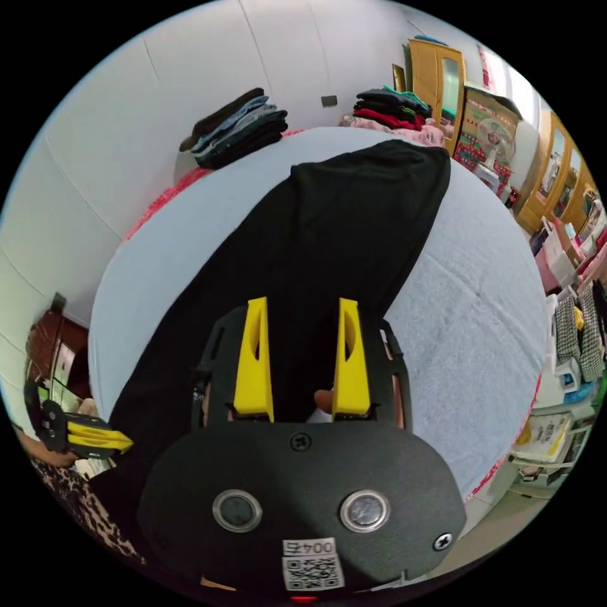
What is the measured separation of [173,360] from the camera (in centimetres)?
23.1

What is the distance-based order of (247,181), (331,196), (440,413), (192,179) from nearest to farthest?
(440,413), (331,196), (247,181), (192,179)

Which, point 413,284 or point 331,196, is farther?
point 331,196

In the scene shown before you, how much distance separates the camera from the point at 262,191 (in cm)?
39.0

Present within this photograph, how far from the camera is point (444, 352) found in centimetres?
17.6

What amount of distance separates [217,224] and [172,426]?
0.418 metres

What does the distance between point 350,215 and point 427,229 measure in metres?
0.150

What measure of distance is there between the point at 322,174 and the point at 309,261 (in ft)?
0.923

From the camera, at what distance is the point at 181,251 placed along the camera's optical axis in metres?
0.351

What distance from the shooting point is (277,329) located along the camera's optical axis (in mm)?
223

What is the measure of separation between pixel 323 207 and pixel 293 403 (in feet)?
1.084

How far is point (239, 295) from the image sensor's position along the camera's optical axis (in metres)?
0.254

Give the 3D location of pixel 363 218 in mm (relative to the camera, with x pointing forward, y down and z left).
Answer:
(281, -161, -110)

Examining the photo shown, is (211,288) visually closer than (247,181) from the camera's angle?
Yes

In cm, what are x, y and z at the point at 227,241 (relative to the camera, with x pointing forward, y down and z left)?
(31.1, -12.9, 14.5)

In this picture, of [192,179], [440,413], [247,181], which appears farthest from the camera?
[192,179]

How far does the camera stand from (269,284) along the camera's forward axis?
253 millimetres

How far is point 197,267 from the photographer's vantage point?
309 mm

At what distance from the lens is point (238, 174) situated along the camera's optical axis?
49.3 cm

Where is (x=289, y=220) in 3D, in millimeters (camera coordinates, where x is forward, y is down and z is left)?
(301, -160, 24)

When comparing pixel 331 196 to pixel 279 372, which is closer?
pixel 279 372

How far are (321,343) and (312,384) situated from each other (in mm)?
50

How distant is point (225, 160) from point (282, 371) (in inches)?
34.72
